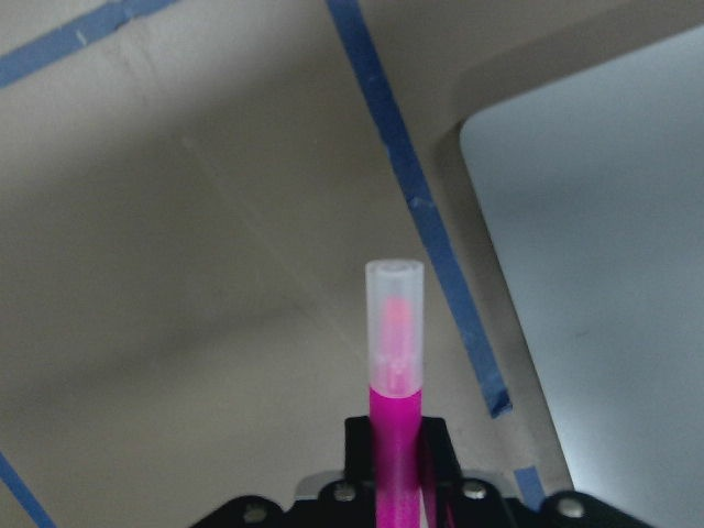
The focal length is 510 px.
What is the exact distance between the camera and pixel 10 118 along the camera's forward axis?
198 millimetres

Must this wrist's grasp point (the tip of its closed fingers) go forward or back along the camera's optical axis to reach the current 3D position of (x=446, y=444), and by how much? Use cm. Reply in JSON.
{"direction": "back", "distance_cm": 2.7}

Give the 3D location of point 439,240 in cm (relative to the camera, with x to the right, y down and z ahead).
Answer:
(3.3, -1.0, 20.0)

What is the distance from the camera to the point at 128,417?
0.238 meters

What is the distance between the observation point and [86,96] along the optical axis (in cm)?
19.3

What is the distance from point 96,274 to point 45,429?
0.292 ft

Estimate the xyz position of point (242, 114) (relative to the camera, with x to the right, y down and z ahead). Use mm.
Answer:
(-42, -56, 190)

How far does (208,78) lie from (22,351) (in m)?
0.152

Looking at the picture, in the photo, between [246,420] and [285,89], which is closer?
[285,89]

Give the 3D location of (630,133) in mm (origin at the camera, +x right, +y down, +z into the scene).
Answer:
(96, -46, 177)

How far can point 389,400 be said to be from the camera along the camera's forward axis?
0.142m

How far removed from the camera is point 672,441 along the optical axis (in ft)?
0.702

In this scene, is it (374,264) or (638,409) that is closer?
(374,264)

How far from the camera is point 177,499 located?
25.2 centimetres

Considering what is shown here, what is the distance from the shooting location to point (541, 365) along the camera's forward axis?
0.207 metres

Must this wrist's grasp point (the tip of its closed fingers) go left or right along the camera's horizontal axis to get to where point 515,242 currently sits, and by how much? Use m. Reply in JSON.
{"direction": "right", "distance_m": 0.048}

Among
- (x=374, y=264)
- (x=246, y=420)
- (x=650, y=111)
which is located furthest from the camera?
(x=246, y=420)

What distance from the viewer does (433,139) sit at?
0.616 ft

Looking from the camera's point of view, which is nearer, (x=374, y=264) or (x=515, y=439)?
(x=374, y=264)

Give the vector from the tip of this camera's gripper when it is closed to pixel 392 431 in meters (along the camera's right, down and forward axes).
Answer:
(-0.002, -0.012, -0.019)

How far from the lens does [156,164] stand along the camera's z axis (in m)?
0.199

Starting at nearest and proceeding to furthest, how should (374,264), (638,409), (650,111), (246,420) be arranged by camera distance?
1. (374,264)
2. (650,111)
3. (638,409)
4. (246,420)

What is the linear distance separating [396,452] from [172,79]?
15.2 cm

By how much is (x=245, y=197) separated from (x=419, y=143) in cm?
7.0

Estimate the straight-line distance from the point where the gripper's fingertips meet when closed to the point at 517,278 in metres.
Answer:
0.081

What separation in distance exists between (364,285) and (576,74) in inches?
4.25

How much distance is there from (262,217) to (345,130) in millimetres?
47
